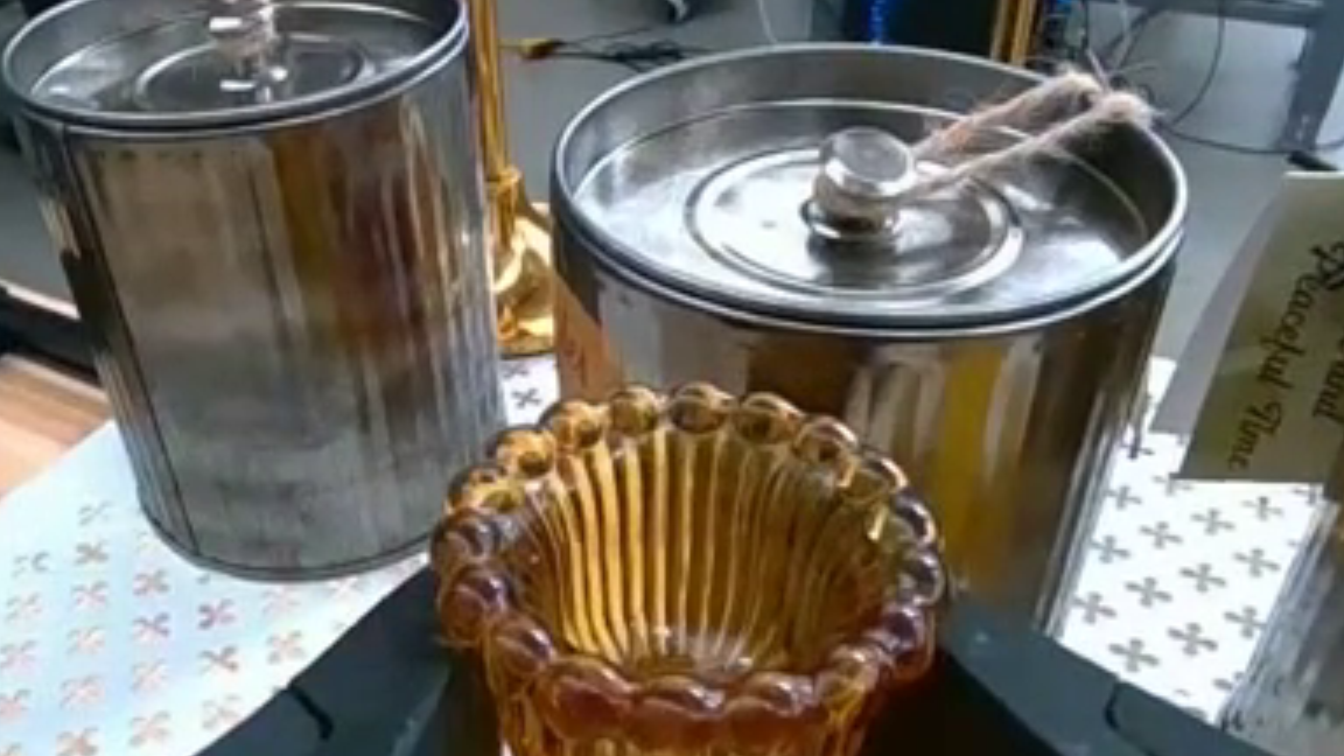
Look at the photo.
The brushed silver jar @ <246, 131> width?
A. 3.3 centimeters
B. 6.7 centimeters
B
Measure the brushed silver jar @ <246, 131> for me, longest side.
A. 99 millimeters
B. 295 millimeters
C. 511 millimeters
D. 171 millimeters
A
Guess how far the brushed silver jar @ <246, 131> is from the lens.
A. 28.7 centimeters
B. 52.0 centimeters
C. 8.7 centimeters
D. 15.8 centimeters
D
